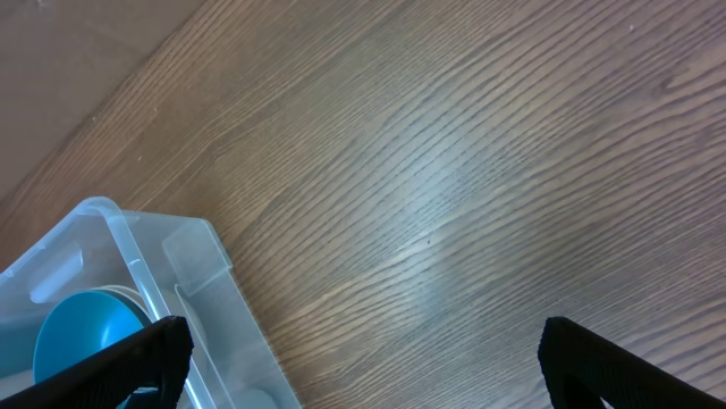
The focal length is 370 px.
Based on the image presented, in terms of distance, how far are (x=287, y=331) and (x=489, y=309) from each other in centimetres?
21.4

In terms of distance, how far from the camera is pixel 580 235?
323mm

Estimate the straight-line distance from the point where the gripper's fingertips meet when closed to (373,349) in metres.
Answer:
0.304

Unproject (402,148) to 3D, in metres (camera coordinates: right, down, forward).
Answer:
(0.043, -0.055, 0.371)

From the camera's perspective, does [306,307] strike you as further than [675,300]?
Yes

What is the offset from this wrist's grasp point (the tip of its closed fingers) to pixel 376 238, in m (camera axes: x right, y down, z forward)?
(0.017, 0.001, 0.282)

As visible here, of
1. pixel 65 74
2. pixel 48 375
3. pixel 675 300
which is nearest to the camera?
pixel 675 300

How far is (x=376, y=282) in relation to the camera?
1.234 feet

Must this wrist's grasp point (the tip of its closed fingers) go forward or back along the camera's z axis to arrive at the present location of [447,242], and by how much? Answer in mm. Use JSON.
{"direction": "forward", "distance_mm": 262}

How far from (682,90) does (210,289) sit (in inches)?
19.61

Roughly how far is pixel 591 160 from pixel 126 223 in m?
0.402

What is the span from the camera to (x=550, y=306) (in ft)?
1.080

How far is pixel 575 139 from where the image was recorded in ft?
1.066

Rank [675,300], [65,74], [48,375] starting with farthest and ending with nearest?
[65,74] → [48,375] → [675,300]

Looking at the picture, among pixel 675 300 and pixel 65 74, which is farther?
pixel 65 74

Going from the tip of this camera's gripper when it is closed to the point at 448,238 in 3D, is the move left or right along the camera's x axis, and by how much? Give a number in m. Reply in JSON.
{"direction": "right", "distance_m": 0.086}

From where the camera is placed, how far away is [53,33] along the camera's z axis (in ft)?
1.282

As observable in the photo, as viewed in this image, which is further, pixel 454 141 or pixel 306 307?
pixel 306 307

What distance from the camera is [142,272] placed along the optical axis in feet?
0.973

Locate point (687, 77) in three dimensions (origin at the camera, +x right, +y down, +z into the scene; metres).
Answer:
(0.272, -0.103, 0.302)

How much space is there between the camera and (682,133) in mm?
302

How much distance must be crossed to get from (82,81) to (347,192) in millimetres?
369

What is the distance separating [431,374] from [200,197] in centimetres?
32.6

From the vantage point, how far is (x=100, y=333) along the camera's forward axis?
1.352 ft

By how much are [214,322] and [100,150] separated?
28.4 centimetres

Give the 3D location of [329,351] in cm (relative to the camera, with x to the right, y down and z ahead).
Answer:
(-3.2, 15.7, 39.0)

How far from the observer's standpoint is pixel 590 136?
32.2 cm
